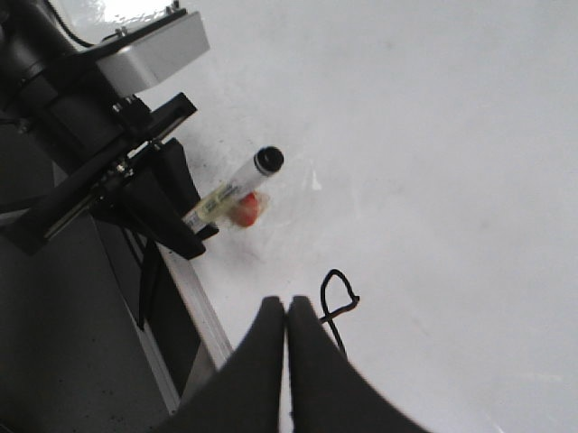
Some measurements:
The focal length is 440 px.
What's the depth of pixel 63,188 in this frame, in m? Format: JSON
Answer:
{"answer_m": 0.237}
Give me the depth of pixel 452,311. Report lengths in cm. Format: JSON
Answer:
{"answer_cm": 28.6}
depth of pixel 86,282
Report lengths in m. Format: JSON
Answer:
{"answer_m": 1.202}
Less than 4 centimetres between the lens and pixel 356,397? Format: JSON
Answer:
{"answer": false}
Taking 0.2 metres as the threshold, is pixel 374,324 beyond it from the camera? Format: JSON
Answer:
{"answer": true}
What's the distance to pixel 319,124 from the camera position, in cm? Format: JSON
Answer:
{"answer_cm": 36.5}
